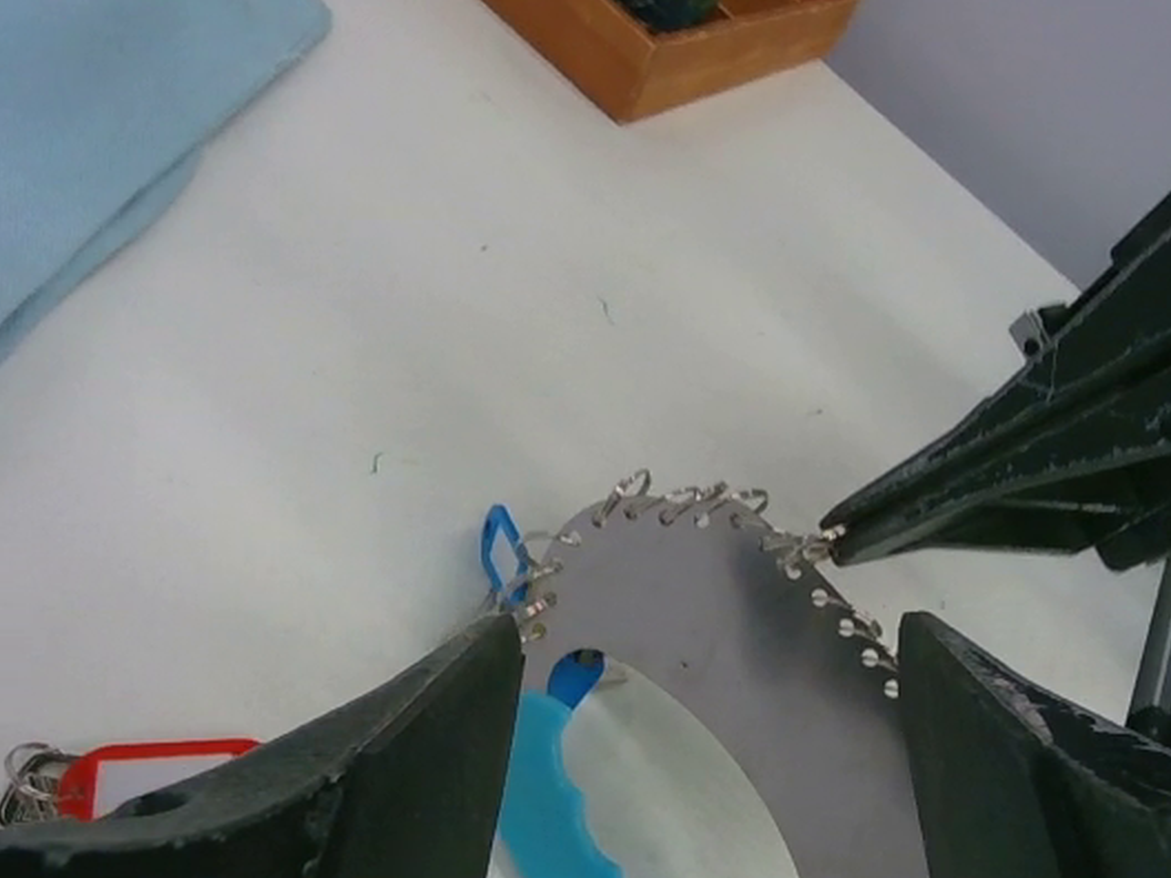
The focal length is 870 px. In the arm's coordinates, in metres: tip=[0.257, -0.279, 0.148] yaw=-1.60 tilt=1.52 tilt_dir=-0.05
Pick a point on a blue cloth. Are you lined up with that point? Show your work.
Blue cloth: pixel (116, 78)
Going straight down, the gripper lands at: (521, 831)
Offset right in the image ≈ -0.181 m
Offset up in the image ≈ 0.231 m
Image right, in the arm's axes = (cos(yaw), sin(yaw)) = (cos(-1.60), sin(-1.60)) = (-0.029, -1.000)
Image up, in the arm's axes = (-sin(yaw), cos(yaw)) = (1.000, -0.029)
Move = offset right * image right + offset up * image up = -0.181 * (-0.029, -1.000) + 0.231 * (1.000, -0.029) = (0.236, 0.174) m
New position = tip + move = (0.257, -0.279) + (0.236, 0.174) = (0.493, -0.105) m
Distance to move = sqrt(0.236^2 + 0.174^2) = 0.293 m
Lined up (within 0.02 m)? 0.293 >= 0.02, so no
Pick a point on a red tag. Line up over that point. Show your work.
Red tag: pixel (116, 774)
Going straight down, the gripper lands at: (521, 831)
Offset right in the image ≈ -0.101 m
Offset up in the image ≈ 0.003 m
Image right, in the arm's axes = (cos(yaw), sin(yaw)) = (cos(-1.60), sin(-1.60)) = (-0.029, -1.000)
Image up, in the arm's axes = (-sin(yaw), cos(yaw)) = (1.000, -0.029)
Move = offset right * image right + offset up * image up = -0.101 * (-0.029, -1.000) + 0.003 * (1.000, -0.029) = (0.006, 0.101) m
New position = tip + move = (0.257, -0.279) + (0.006, 0.101) = (0.263, -0.178) m
Distance to move = sqrt(0.006^2 + 0.101^2) = 0.101 m
Lined up before moving (within 0.02 m)? 0.101 >= 0.02, so no
